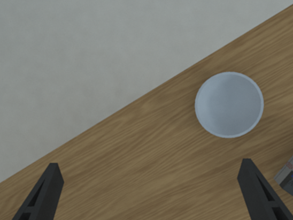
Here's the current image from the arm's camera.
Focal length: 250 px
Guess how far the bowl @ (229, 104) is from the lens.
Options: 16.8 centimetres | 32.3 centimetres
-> 32.3 centimetres
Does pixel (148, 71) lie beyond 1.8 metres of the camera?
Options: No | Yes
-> No
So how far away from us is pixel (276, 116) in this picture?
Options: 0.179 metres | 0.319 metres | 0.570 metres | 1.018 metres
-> 0.319 metres
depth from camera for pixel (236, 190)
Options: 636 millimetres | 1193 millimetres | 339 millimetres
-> 339 millimetres
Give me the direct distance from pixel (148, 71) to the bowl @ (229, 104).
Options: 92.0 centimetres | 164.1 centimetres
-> 92.0 centimetres
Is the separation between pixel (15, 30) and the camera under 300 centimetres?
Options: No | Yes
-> Yes
